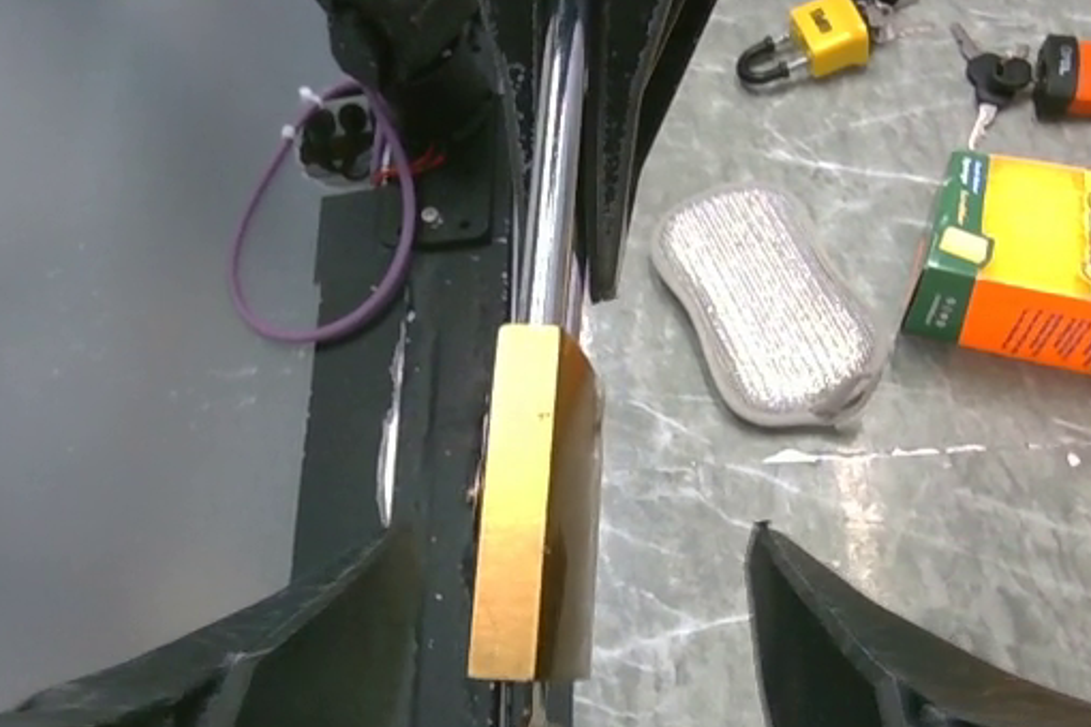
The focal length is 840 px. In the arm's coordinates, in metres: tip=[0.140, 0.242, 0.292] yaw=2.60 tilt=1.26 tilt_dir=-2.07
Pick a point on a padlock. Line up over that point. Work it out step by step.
Padlock: at (533, 505)
Spot straight below the gripper: (578, 551)
Error right in the image ≈ 0.004 m
Error up in the image ≈ -0.006 m (as if seen from straight overhead; perspective puts the point's pixel above the landing spot)
Image right, in the arm's axes = (cos(yaw), sin(yaw)) = (cos(2.60), sin(2.60)) = (-0.857, 0.516)
Image up, in the arm's axes = (-sin(yaw), cos(yaw)) = (-0.516, -0.857)
Move = error right × image right + error up × image up = 0.004 × (-0.857, 0.516) + (-0.006) × (-0.516, -0.857) = (0.000, 0.007) m
Goal = tip + move = (0.140, 0.242) + (0.000, 0.007) = (0.140, 0.249) m
Distance to move = √(0.000² + 0.007²) = 0.007 m
Lined up already (within 0.02 m)? 0.007 < 0.02, so yes
